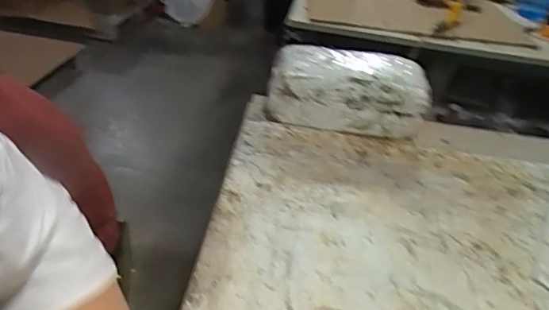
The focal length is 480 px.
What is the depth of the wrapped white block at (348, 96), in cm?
79.9
